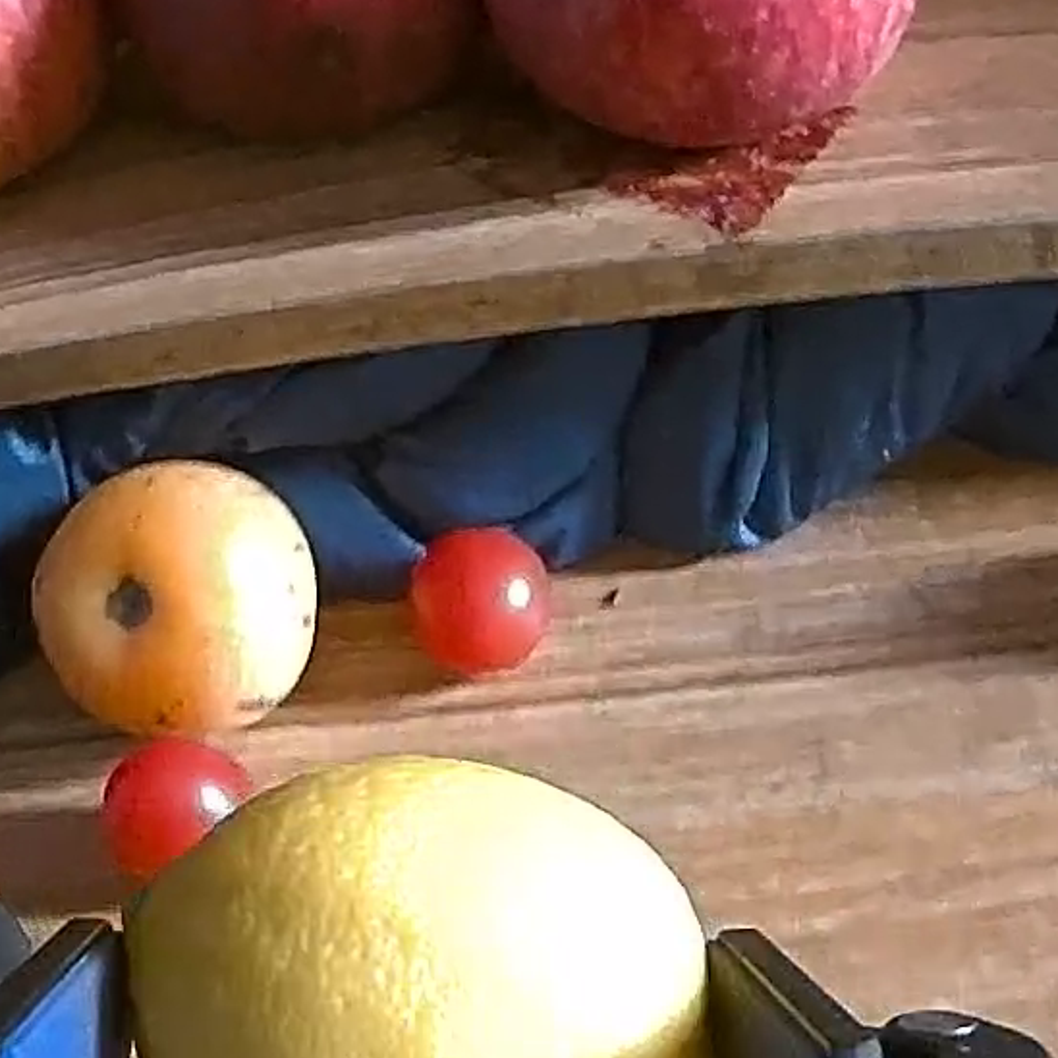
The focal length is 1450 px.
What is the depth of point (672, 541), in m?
0.248
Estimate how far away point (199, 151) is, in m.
0.249
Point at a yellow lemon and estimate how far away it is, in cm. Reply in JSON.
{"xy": [419, 1008], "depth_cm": 11.3}
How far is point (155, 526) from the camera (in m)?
0.226
